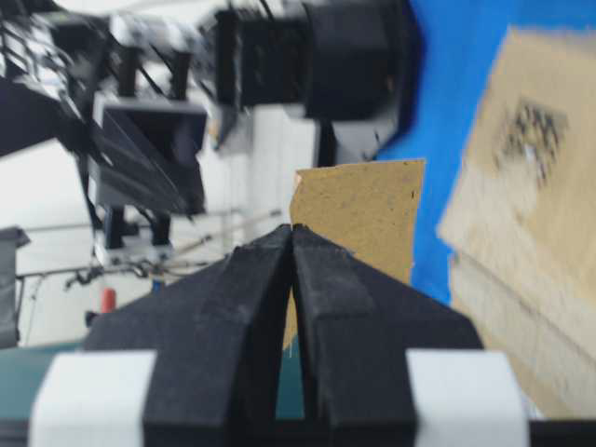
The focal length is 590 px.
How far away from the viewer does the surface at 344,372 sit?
66 mm
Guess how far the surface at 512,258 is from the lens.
242 mm
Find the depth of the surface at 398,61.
540 mm
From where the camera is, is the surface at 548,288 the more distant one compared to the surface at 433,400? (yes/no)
yes
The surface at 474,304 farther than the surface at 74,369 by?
211 mm
